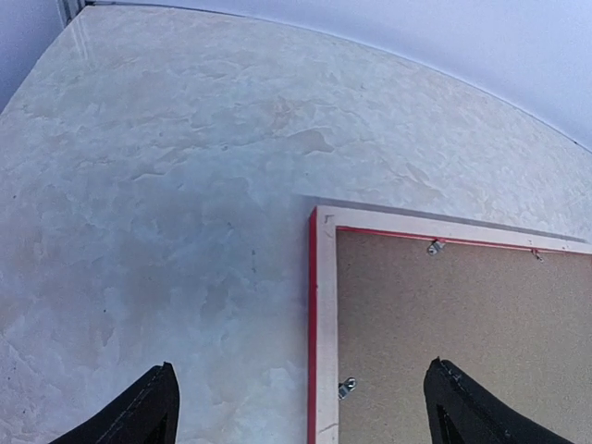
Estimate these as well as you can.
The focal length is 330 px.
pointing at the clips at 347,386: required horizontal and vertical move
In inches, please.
Slide 1.3 inches to the right and 4.1 inches down.

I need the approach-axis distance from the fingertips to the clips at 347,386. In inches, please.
Approx. 2.8 inches.

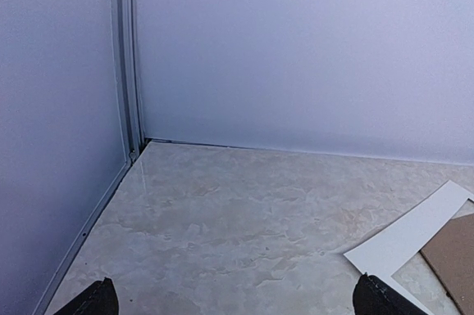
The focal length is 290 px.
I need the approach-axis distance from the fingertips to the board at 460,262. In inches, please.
Approx. 4.2 inches.

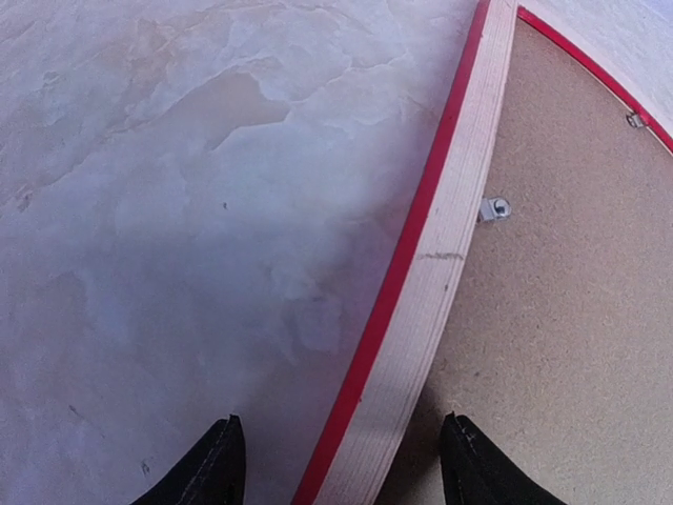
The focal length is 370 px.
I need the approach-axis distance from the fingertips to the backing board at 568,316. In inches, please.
Approx. 1.4 inches.

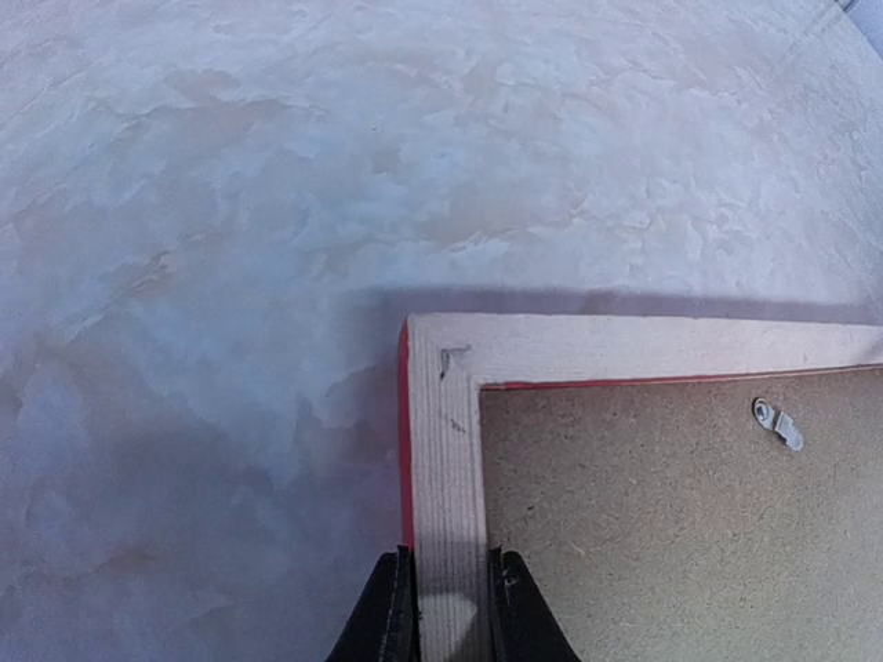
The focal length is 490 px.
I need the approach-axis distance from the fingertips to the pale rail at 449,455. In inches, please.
Approx. 0.5 inches.

